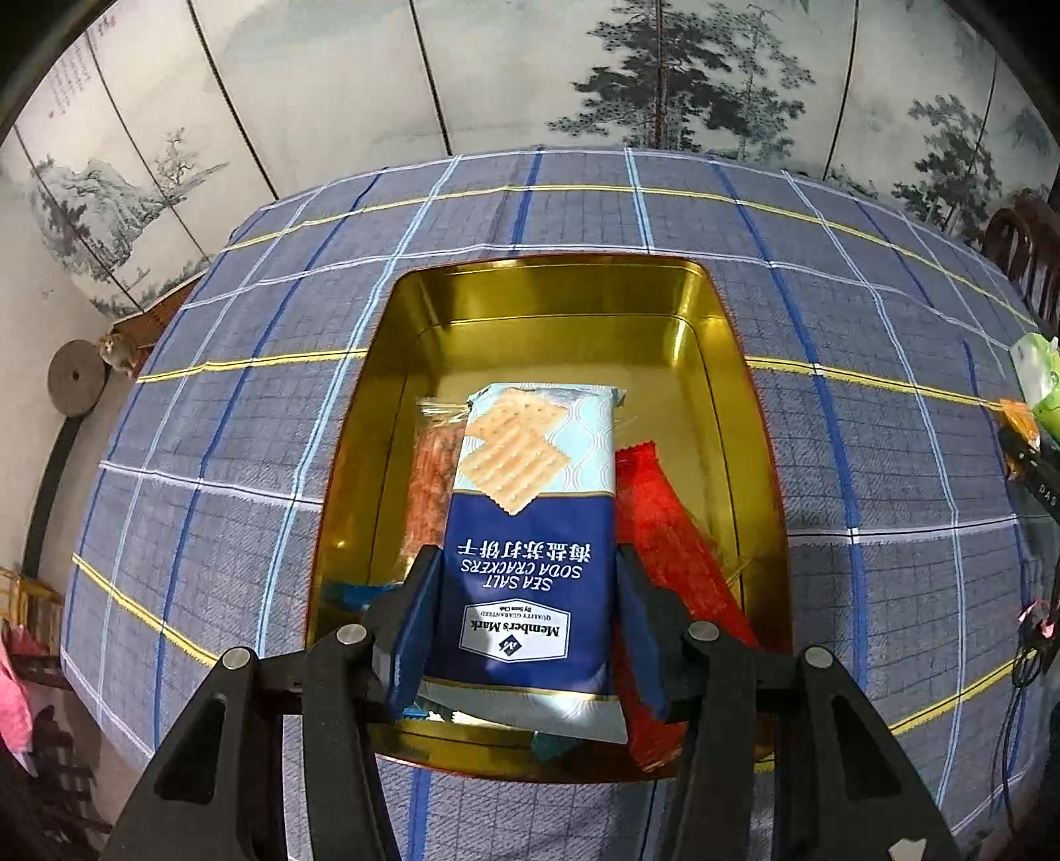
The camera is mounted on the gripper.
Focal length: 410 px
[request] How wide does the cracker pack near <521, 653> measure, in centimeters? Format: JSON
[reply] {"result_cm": 4.5}
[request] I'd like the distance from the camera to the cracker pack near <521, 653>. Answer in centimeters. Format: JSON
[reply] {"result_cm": 9.3}
